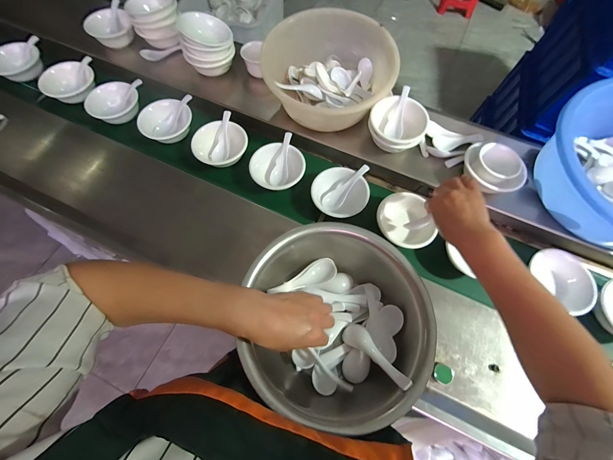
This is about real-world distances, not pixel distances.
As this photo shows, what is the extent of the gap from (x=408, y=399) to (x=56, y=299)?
374 mm

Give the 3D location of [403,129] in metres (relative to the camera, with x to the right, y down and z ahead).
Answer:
(0.197, -0.206, 0.527)

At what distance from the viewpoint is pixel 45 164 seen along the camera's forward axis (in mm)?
783

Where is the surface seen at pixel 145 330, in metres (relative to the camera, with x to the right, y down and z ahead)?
(-0.746, 0.466, 1.197)

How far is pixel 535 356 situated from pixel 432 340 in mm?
98

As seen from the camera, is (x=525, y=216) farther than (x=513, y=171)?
Yes

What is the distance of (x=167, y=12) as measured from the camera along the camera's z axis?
24.26 inches

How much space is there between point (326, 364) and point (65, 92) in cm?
84.3

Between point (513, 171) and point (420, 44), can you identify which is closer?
point (513, 171)

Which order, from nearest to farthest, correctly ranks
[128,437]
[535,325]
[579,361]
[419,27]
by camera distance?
[128,437] < [579,361] < [535,325] < [419,27]

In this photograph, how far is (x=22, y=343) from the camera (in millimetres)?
199

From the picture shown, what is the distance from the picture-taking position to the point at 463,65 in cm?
207.4

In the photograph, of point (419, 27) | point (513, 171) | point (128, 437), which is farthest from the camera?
point (419, 27)

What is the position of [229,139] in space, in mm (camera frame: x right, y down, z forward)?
(-172, -202, 574)

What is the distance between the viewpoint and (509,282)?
290 millimetres

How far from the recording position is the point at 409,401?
11.54 inches

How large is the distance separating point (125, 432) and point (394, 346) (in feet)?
0.993

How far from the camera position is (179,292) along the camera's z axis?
269 mm

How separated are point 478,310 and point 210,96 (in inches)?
29.60

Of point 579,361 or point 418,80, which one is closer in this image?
point 579,361

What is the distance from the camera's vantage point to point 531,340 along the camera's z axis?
0.268 metres

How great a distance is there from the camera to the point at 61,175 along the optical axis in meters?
0.865

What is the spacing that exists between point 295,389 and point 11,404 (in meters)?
0.297
